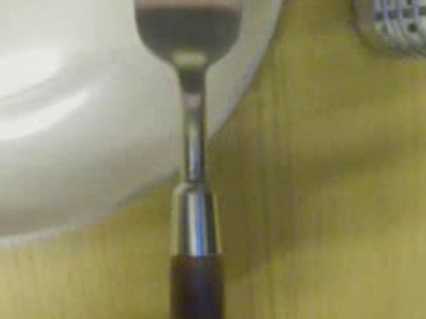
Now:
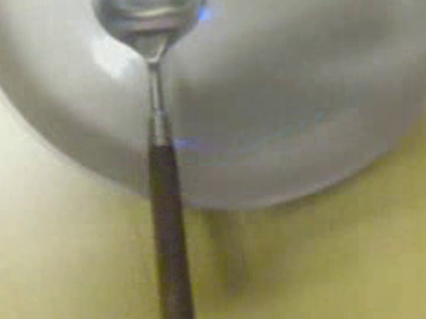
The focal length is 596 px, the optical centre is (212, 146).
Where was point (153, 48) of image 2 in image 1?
out of view
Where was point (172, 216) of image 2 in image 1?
out of view
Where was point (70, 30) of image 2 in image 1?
out of view
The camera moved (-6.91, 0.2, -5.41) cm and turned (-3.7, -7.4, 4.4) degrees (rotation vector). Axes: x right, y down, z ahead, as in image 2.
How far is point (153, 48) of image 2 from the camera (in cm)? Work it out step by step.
In image 1: out of view, so can't triangulate
Depth ≈ 23.9 cm
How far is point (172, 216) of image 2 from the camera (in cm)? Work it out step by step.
In image 1: out of view, so can't triangulate
Depth ≈ 22.4 cm
